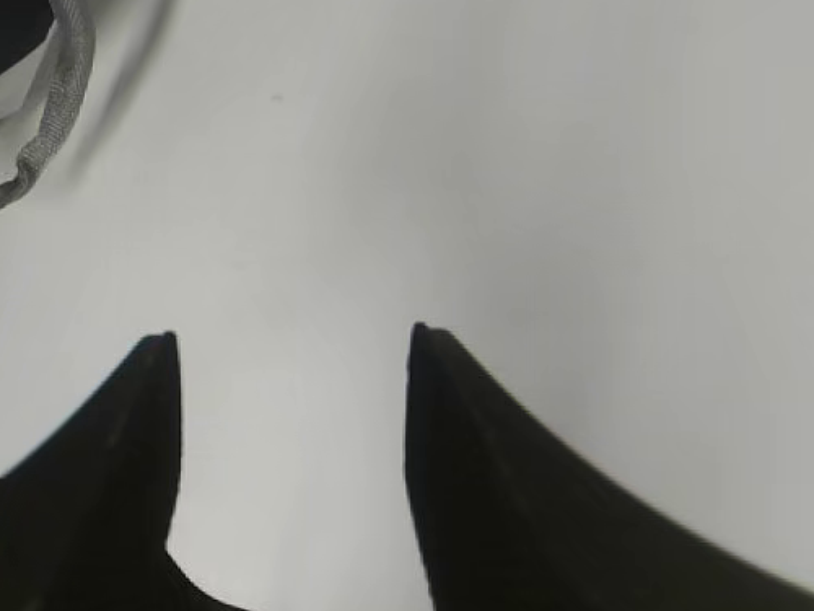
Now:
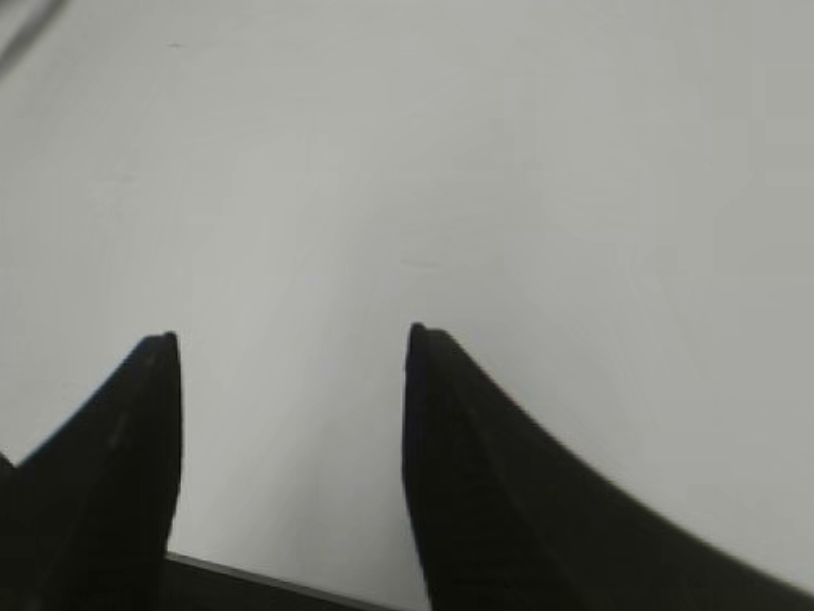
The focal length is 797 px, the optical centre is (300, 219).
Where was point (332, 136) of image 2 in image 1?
[438, 226]
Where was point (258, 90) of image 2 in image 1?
[365, 164]
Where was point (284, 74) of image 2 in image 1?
[392, 143]
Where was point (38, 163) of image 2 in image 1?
[155, 249]
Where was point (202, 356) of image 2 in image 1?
[311, 464]
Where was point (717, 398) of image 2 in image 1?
[760, 532]
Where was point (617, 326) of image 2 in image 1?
[687, 457]
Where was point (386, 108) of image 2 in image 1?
[495, 192]
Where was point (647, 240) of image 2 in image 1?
[734, 366]
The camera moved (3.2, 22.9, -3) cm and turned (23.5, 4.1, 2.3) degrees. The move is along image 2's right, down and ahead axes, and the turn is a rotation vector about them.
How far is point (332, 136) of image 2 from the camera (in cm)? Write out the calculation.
In image 1: (438, 226)
Lens distortion: small
With the camera's turn undone = (438, 226) rotated by (-23.5, -4.1, -2.3) degrees = (396, 567)
Parallax in y = 567 − 136 = 431 px
Pixels from centre = 567 − 219 = 348 px
Depth = (focal length × move down − pixels from centre × move ahead) / parallax = (797 × 22.9 − 348 × (-3)) / 431 = (18251.3 − (-1044)) / 431 = 19295.3 / 431 = 44.8 cm
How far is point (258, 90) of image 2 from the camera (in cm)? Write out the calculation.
In image 1: (365, 164)
Lens distortion: small
With the camera's turn undone = (365, 164) rotated by (-23.5, -4.1, -2.3) degrees = (314, 500)
Parallax in y = 500 − 90 = 410 px
Pixels from centre = 500 − 219 = 281 px
Depth = (focal length × move down − pixels from centre × move ahead) / parallax = (797 × 22.9 − 281 × (-3)) / 410 = (18251.3 − (-843)) / 410 = 19094.3 / 410 = 46.6 cm
